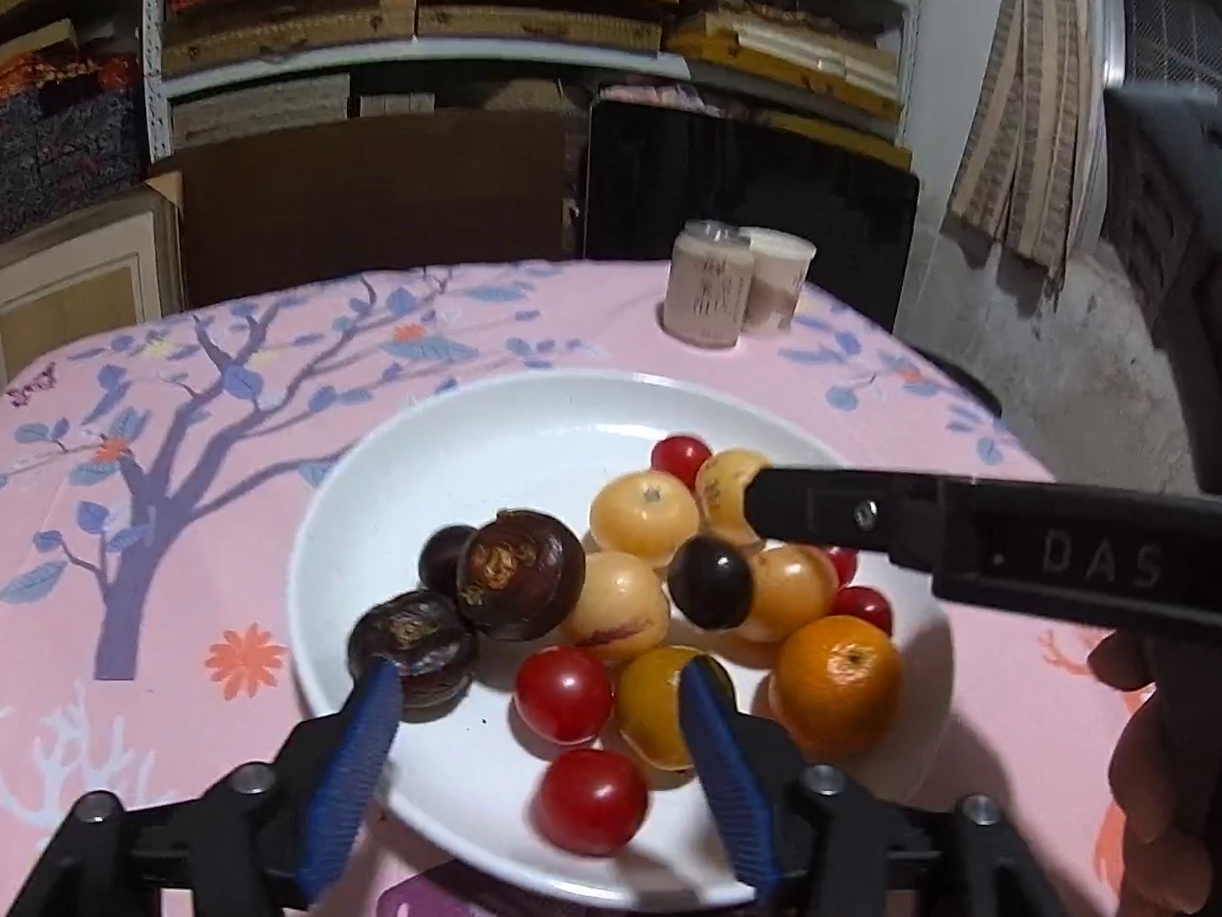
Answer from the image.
Please say whether the dark round fruit @ column 710, row 583 appears left or right of the white oval plate @ column 508, row 435 in the photo.
right
Direction in the image for moving the white oval plate @ column 508, row 435 to the dark round fruit @ column 710, row 583? Answer up or down.
down
Based on the photo, is the dark round fruit @ column 710, row 583 narrow enough to grip with fingers that open to 6.2 centimeters?
yep
To reach where the white oval plate @ column 508, row 435 sits, must the red tomato @ column 593, row 800 move closer to the camera or farther from the camera?
farther
